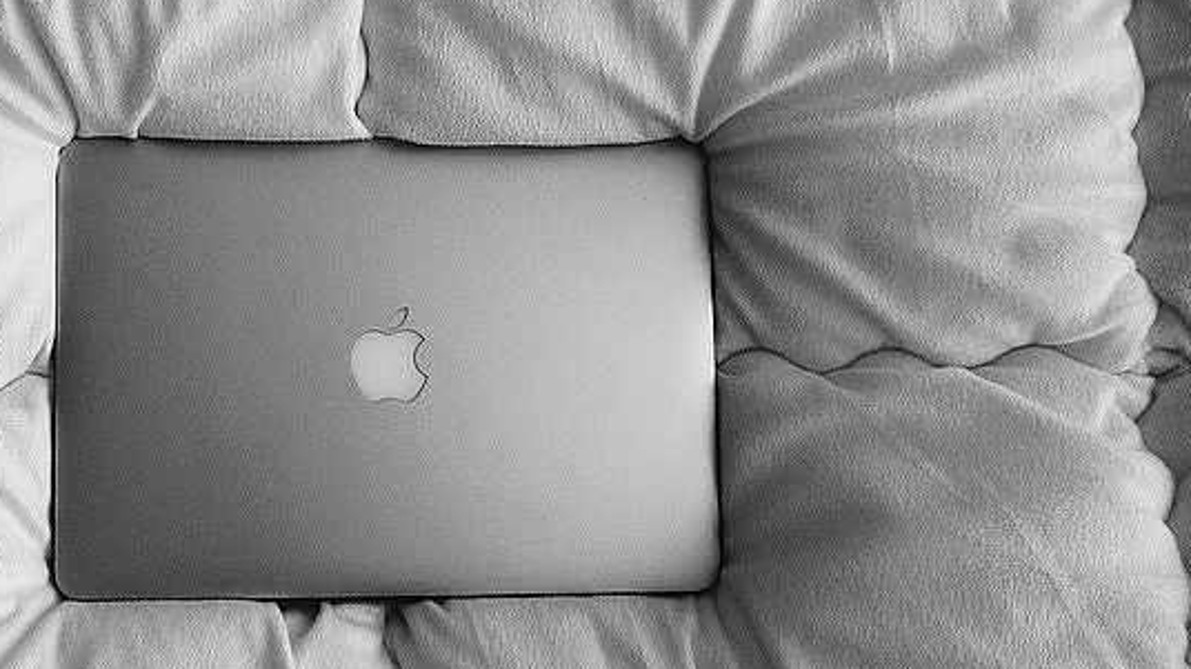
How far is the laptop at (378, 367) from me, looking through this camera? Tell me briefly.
The depth at the laptop at (378, 367) is 84.8 cm.

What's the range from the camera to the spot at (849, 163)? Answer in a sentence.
Relative to the camera, the spot at (849, 163) sits at a depth of 86.6 cm.

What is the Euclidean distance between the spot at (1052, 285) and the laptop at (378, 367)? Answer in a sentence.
Measured point to point, the spot at (1052, 285) and the laptop at (378, 367) are 33.0 cm apart.

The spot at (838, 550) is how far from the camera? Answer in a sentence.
The spot at (838, 550) has a depth from the camera of 84.2 cm.

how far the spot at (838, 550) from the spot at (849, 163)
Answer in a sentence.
The real-world distance between the spot at (838, 550) and the spot at (849, 163) is approximately 19.1 cm.

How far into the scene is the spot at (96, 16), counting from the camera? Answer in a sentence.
The distance from the camera to the spot at (96, 16) is 84.9 cm.

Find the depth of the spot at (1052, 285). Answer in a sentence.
The range from the camera to the spot at (1052, 285) is 85.4 cm.

